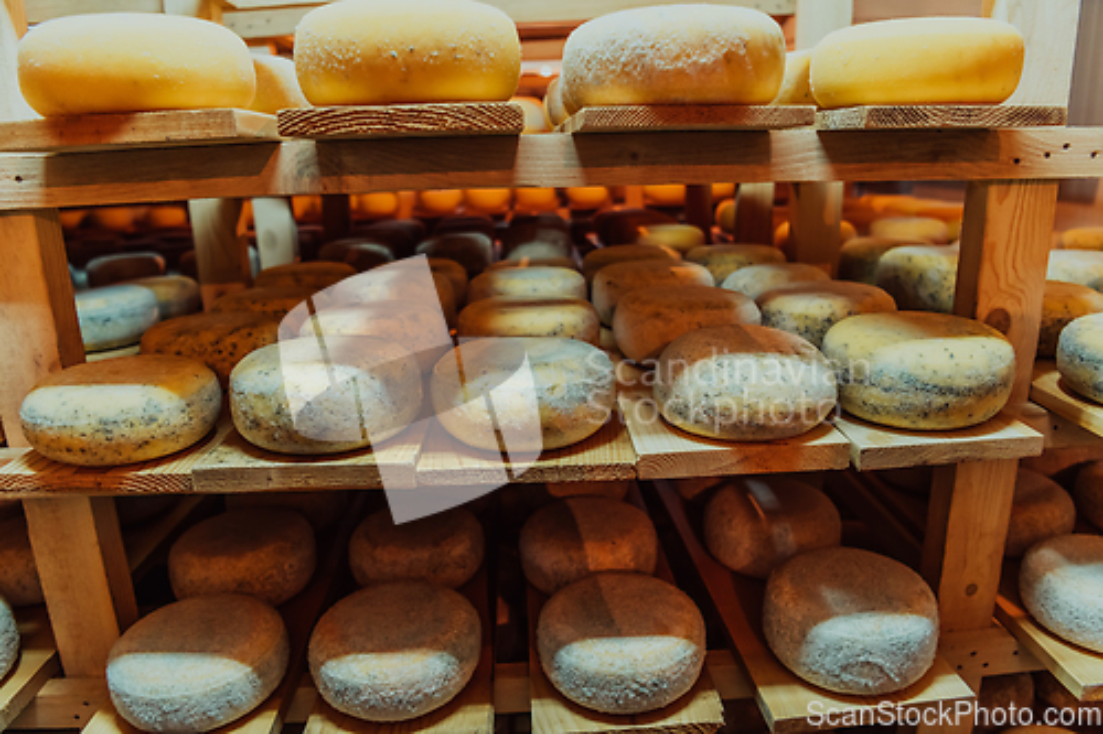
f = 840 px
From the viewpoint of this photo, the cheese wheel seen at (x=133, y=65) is 93.7 cm away.
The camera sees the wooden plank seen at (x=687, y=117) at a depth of 96.0 cm.
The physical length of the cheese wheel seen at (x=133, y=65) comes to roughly 26.2 cm.
